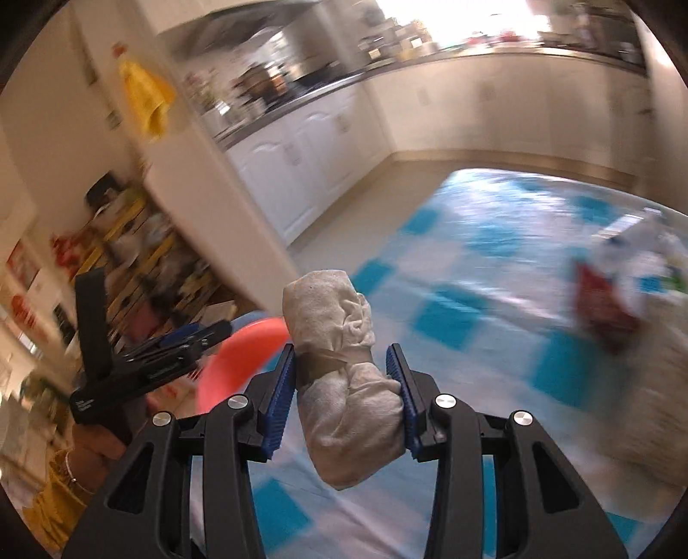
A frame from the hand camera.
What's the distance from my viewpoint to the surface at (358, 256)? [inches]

about 52.3 in

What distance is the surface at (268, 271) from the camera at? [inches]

about 44.6 in

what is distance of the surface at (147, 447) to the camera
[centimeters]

about 4.8 cm

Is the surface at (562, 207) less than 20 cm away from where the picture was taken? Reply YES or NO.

NO

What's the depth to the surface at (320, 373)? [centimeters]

about 10.9 cm

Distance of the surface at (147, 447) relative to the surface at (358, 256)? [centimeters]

about 130.1 cm

